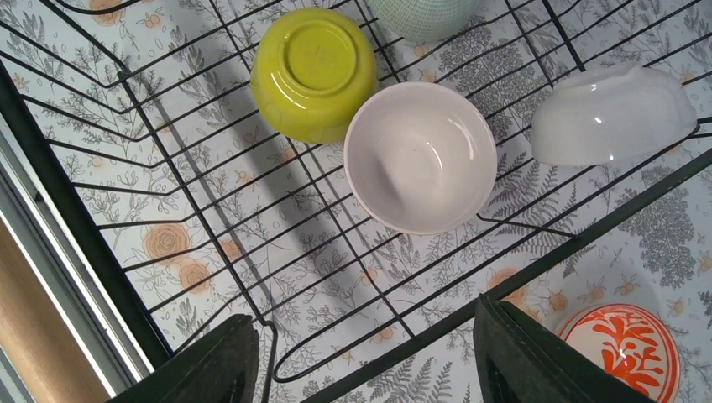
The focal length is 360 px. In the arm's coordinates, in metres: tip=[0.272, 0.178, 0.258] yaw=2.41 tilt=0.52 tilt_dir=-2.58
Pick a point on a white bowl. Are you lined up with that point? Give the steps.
White bowl: at (419, 147)
Where the gripper would land: (327, 256)
Offset right in the picture ~ 0.080 m
Offset up in the picture ~ 0.097 m
Picture right, in the arm's axes = (cos(yaw), sin(yaw)) = (cos(2.41), sin(2.41)) = (-0.744, 0.668)
Picture up, in the arm's axes = (-sin(yaw), cos(yaw)) = (-0.668, -0.744)
Move = offset right * picture right + offset up * picture up = 0.080 * (-0.744, 0.668) + 0.097 * (-0.668, -0.744) = (-0.124, -0.019) m
New position = tip + move = (0.272, 0.178) + (-0.124, -0.019) = (0.148, 0.159) m
Distance to move = sqrt((-0.124)**2 + (-0.019)**2) = 0.125 m
Lined up (within 0.02 m)? 0.125 >= 0.02, so no
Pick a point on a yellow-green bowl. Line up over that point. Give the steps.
Yellow-green bowl: at (315, 79)
Where the gripper would land: (327, 256)
Offset right in the picture ~ -0.012 m
Offset up in the picture ~ 0.141 m
Picture right, in the arm's axes = (cos(yaw), sin(yaw)) = (cos(2.41), sin(2.41)) = (-0.744, 0.668)
Picture up, in the arm's axes = (-sin(yaw), cos(yaw)) = (-0.668, -0.744)
Move = offset right * picture right + offset up * picture up = -0.012 * (-0.744, 0.668) + 0.141 * (-0.668, -0.744) = (-0.085, -0.113) m
New position = tip + move = (0.272, 0.178) + (-0.085, -0.113) = (0.187, 0.065) m
Distance to move = sqrt((-0.085)**2 + (-0.113)**2) = 0.141 m
Lined up before moving (within 0.02 m)? 0.141 >= 0.02, so no
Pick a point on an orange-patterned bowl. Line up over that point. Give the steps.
Orange-patterned bowl: at (616, 333)
Where the gripper would land: (327, 256)
Offset right in the picture ~ 0.280 m
Offset up in the picture ~ -0.078 m
Picture right, in the arm's axes = (cos(yaw), sin(yaw)) = (cos(2.41), sin(2.41)) = (-0.744, 0.668)
Picture up, in the arm's axes = (-sin(yaw), cos(yaw)) = (-0.668, -0.744)
Move = offset right * picture right + offset up * picture up = 0.280 * (-0.744, 0.668) + (-0.078) * (-0.668, -0.744) = (-0.156, 0.245) m
New position = tip + move = (0.272, 0.178) + (-0.156, 0.245) = (0.116, 0.423) m
Distance to move = sqrt((-0.156)**2 + 0.245**2) = 0.290 m
Lined up before moving (within 0.02 m)? 0.290 >= 0.02, so no
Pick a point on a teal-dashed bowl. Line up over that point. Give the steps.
Teal-dashed bowl: at (423, 20)
Where the gripper would land: (327, 256)
Offset right in the picture ~ 0.081 m
Offset up in the picture ~ 0.205 m
Picture right, in the arm's axes = (cos(yaw), sin(yaw)) = (cos(2.41), sin(2.41)) = (-0.744, 0.668)
Picture up, in the arm's axes = (-sin(yaw), cos(yaw)) = (-0.668, -0.744)
Move = offset right * picture right + offset up * picture up = 0.081 * (-0.744, 0.668) + 0.205 * (-0.668, -0.744) = (-0.197, -0.098) m
New position = tip + move = (0.272, 0.178) + (-0.197, -0.098) = (0.075, 0.080) m
Distance to move = sqrt((-0.197)**2 + (-0.098)**2) = 0.220 m
Lined up before moving (within 0.02 m)? 0.220 >= 0.02, so no
